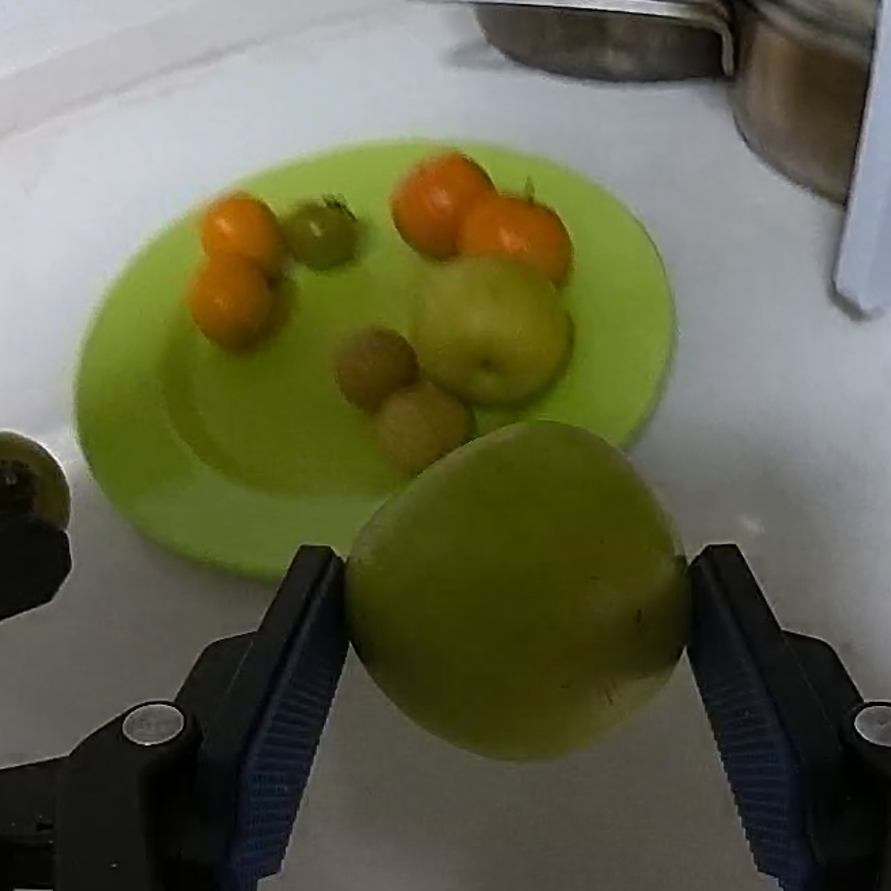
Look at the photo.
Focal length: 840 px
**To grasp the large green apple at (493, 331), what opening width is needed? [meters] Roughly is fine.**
0.05m

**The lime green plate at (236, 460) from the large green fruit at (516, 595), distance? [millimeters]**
193mm

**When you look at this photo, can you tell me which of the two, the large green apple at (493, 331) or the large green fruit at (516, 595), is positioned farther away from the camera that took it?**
the large green apple

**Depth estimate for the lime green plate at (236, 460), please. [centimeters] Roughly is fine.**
27cm

